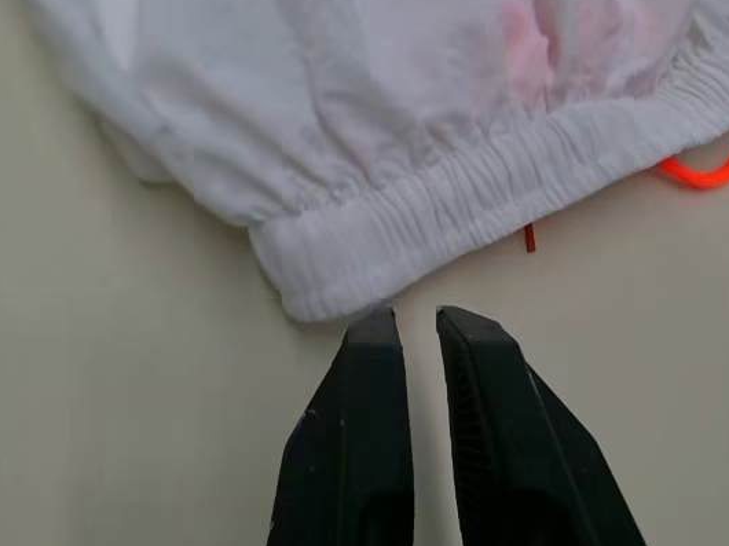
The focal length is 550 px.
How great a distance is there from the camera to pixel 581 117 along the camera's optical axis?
116mm

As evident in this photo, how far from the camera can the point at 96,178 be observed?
10.5 cm

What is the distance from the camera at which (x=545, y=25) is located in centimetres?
11.5

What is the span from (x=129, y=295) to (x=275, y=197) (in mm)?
35

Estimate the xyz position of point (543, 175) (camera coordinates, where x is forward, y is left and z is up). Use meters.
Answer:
(0.111, -0.037, 0.020)

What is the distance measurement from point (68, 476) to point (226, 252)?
0.162 ft

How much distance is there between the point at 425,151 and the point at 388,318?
3.6 cm

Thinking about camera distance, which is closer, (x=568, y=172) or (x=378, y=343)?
(x=378, y=343)

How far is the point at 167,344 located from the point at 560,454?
0.239 feet

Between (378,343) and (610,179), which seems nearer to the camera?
(378,343)

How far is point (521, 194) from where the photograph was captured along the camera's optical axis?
0.360ft

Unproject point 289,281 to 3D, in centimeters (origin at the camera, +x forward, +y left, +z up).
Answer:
(9.9, 1.4, -0.1)

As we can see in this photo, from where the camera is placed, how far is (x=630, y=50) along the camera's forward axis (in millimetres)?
125

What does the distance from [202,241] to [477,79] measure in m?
0.062

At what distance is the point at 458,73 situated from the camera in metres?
0.103

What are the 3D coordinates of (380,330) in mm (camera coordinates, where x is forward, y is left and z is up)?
(81, -2, -9)

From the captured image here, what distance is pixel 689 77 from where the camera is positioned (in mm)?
135

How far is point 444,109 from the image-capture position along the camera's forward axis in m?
0.102

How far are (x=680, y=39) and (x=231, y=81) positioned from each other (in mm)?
112

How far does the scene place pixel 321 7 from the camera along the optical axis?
0.094 meters

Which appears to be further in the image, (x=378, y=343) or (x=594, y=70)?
(x=594, y=70)
